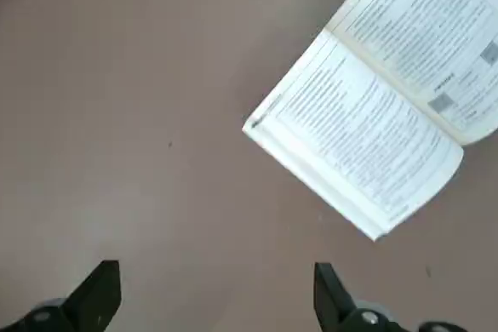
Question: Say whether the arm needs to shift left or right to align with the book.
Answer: right

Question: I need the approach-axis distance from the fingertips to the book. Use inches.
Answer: 10.2

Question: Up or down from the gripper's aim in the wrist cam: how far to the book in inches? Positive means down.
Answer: -2.9

